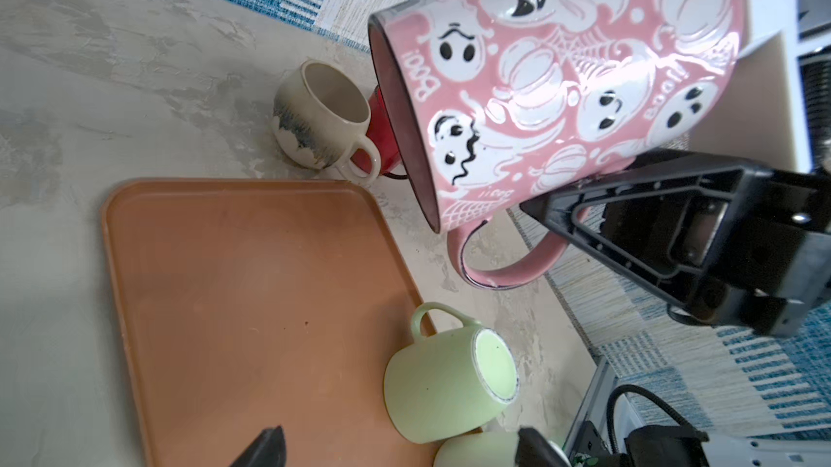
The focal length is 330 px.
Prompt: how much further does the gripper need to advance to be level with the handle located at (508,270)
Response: ~8.3 centimetres

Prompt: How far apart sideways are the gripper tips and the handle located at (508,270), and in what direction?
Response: 5.9 centimetres right

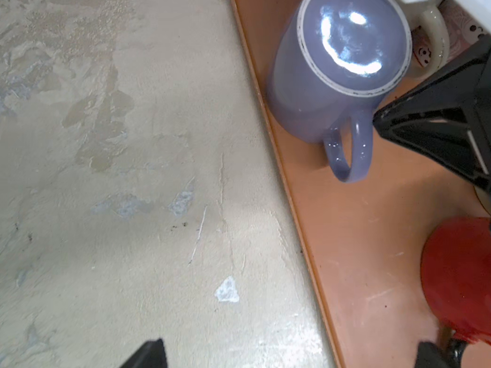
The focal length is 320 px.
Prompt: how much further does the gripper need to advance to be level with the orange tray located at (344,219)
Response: ~14.3 centimetres

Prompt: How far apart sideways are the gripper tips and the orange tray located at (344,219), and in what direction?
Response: 4.7 centimetres right

